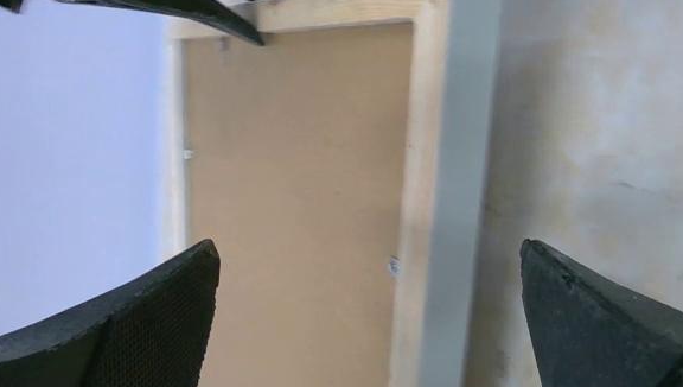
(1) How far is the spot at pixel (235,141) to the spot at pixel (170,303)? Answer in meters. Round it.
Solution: 0.22m
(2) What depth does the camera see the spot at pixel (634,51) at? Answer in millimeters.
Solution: 153mm
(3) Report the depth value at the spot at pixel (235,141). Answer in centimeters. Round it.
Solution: 33cm
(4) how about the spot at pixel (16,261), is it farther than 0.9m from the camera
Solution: No
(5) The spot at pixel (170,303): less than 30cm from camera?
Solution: Yes
